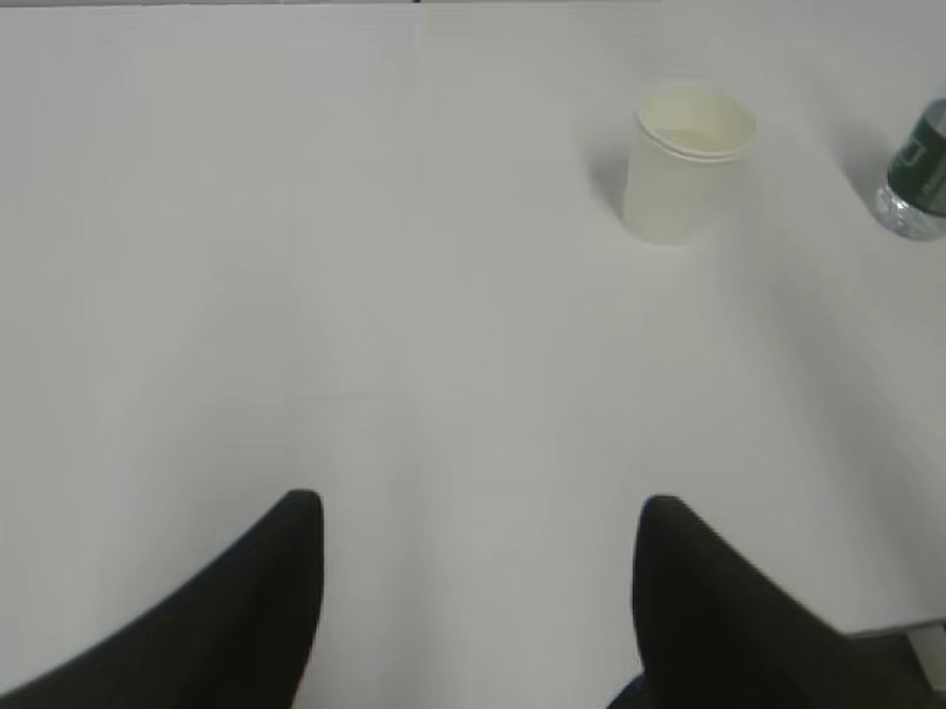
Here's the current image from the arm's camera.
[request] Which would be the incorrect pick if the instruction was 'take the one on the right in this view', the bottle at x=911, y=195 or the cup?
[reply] The cup.
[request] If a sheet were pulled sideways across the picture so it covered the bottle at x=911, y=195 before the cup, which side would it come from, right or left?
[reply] Right.
